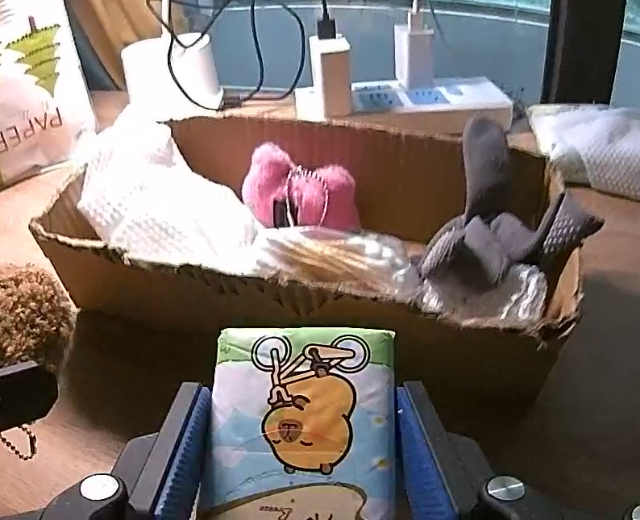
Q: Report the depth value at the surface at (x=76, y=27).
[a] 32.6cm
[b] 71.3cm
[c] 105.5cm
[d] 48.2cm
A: [d]
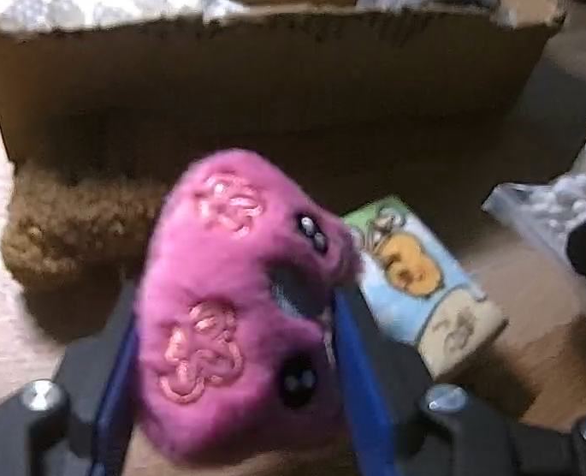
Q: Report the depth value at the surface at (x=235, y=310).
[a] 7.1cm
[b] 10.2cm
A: [b]
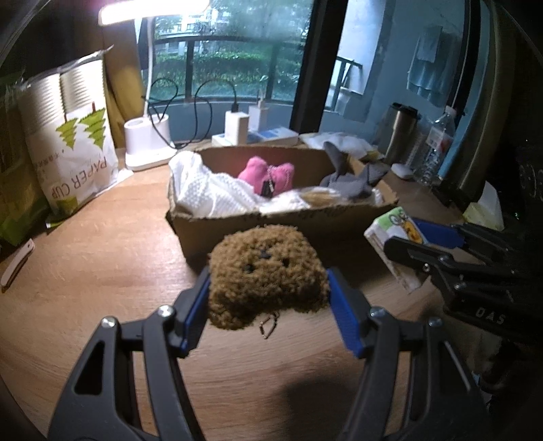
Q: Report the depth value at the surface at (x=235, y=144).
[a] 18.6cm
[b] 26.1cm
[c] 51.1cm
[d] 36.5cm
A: [d]
